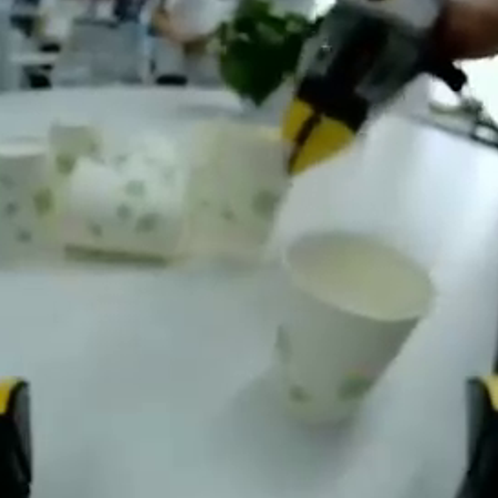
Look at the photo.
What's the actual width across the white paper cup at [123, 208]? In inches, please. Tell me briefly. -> Maybe 3.5 inches.
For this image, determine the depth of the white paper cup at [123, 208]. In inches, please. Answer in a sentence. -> That's 10.4 inches.
